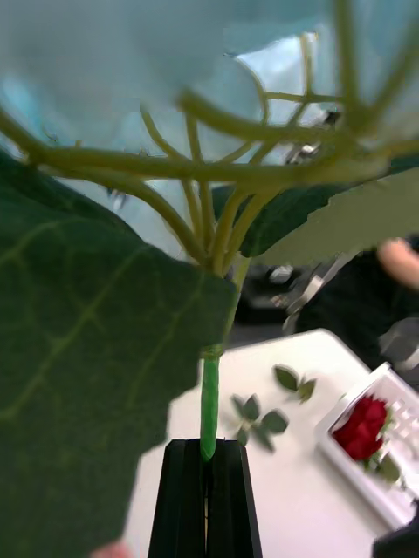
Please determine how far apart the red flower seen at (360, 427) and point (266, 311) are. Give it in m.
approx. 1.671 m

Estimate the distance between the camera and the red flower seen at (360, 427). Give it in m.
approx. 0.650 m

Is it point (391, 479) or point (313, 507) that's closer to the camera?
point (313, 507)

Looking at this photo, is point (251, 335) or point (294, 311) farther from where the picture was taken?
point (251, 335)

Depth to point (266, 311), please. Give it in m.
approx. 2.316 m

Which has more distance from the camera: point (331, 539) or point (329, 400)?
point (329, 400)

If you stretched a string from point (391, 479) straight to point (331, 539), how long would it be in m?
approx. 0.200 m

